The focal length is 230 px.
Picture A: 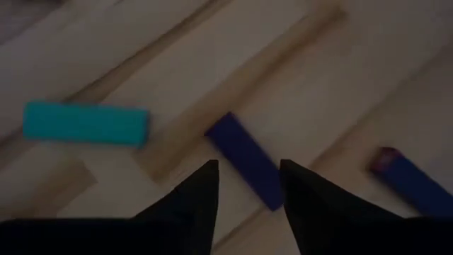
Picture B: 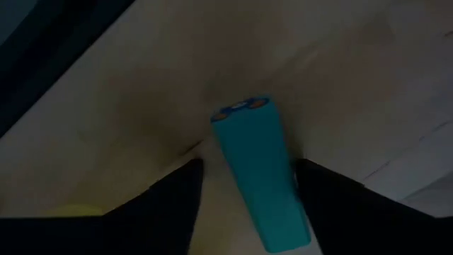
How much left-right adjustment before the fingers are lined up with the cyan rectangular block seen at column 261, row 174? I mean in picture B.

0.002 metres to the right

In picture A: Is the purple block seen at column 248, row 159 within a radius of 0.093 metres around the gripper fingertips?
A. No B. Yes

B

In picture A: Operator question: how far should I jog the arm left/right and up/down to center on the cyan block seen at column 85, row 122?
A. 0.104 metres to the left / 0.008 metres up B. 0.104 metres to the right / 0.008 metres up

A

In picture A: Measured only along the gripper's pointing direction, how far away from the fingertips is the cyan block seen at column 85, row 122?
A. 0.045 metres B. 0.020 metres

A

